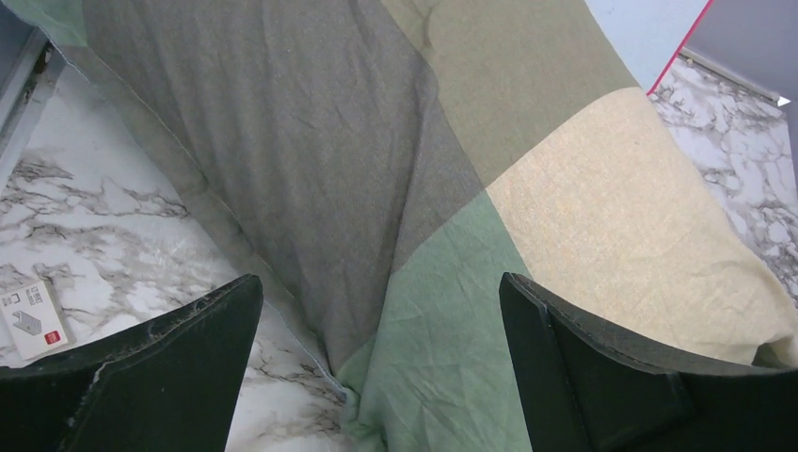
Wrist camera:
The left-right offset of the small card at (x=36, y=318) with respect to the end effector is 11.1 in to the left.
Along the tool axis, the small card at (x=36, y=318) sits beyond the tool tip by 2.8 in.
